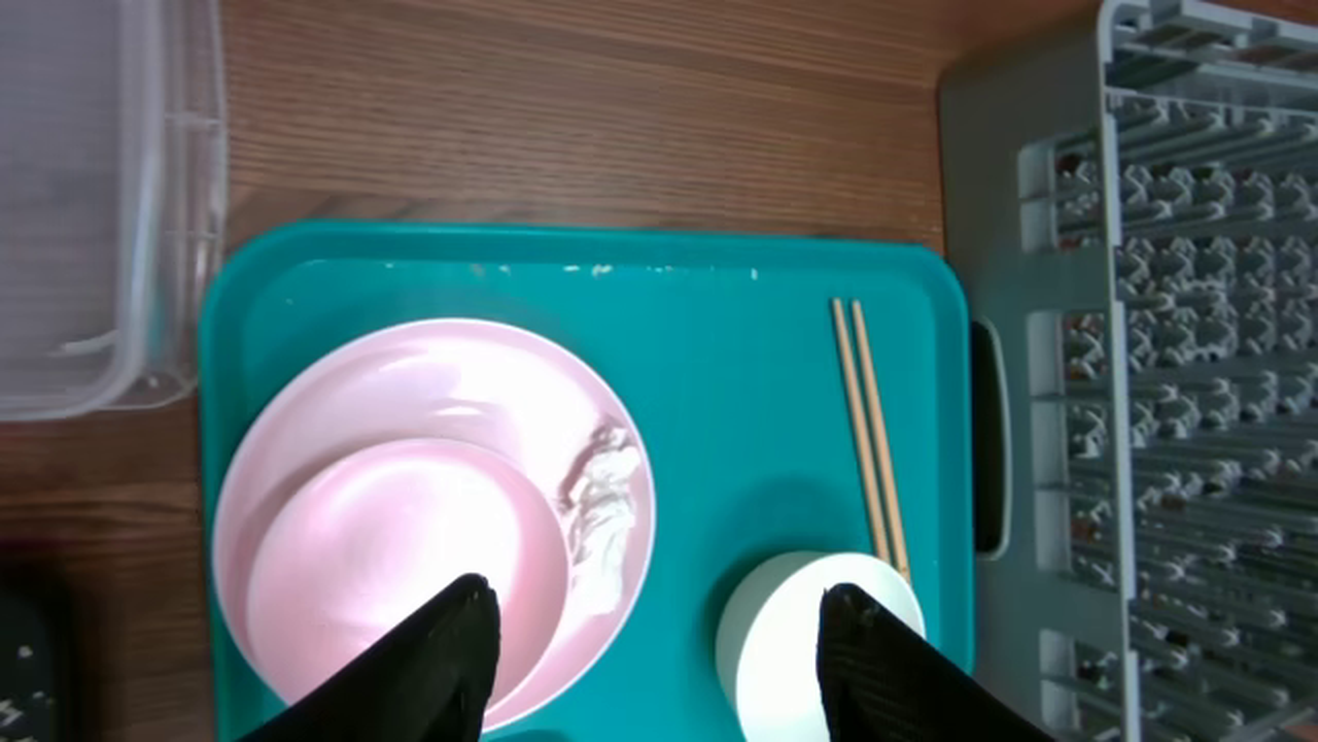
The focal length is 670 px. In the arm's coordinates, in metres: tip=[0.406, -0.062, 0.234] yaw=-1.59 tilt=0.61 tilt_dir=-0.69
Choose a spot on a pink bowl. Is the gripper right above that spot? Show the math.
Pink bowl: at (423, 514)
Where the gripper would land: (459, 451)
Gap right in the picture ≈ -0.013 m
Gap up in the picture ≈ -0.029 m
Picture right, in the arm's axes = (cos(yaw), sin(yaw)) = (cos(-1.59), sin(-1.59)) = (-0.019, -1.000)
Picture up, in the arm's axes = (-sin(yaw), cos(yaw)) = (1.000, -0.019)
Move = gap right * picture right + gap up * picture up = -0.013 * (-0.019, -1.000) + (-0.029) * (1.000, -0.019) = (-0.029, 0.014) m
New position = tip + move = (0.406, -0.062) + (-0.029, 0.014) = (0.377, -0.048) m
Length of the move = sqrt((-0.029)^2 + 0.014^2) = 0.032 m
Lined up (within 0.02 m)? 0.032 >= 0.02, so no
